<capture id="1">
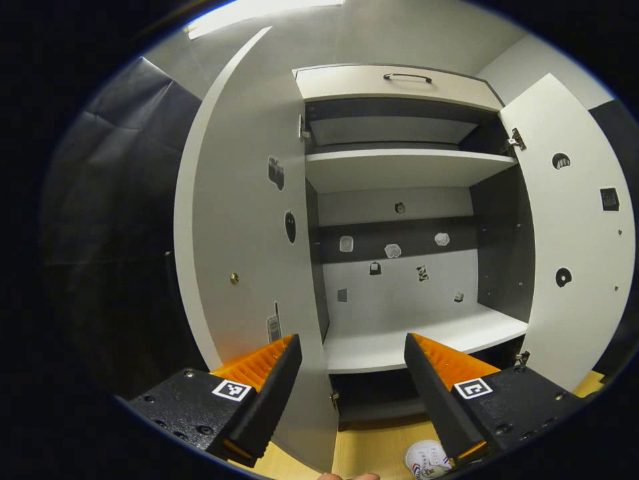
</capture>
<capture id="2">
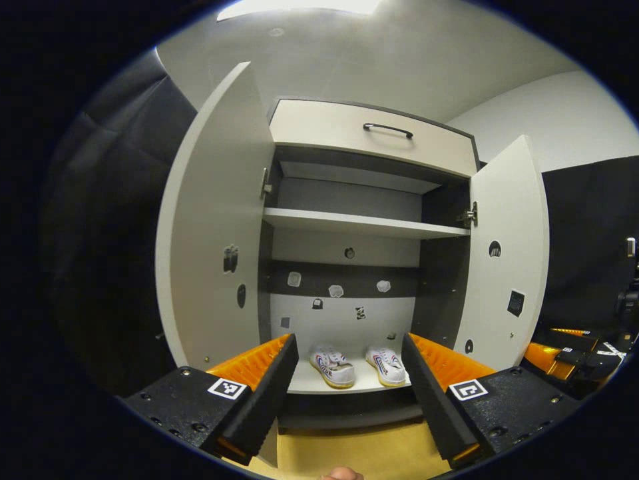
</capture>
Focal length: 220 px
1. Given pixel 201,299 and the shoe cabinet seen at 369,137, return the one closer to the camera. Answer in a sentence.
Pixel 201,299 is closest.
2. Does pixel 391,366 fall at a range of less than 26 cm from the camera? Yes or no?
No.
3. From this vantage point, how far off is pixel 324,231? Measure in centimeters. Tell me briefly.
Estimated at 63.7 cm.
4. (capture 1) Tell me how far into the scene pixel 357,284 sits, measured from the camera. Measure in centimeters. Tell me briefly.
Roughly 59.6 cm from the viewpoint.
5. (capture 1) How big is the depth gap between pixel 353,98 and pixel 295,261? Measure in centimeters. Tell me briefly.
10.3 cm, approximately.
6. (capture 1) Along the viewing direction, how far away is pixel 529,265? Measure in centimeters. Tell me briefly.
Depth: 28.8 cm.
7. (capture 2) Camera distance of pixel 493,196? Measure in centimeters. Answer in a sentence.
The camera is 32.6 cm from pixel 493,196.
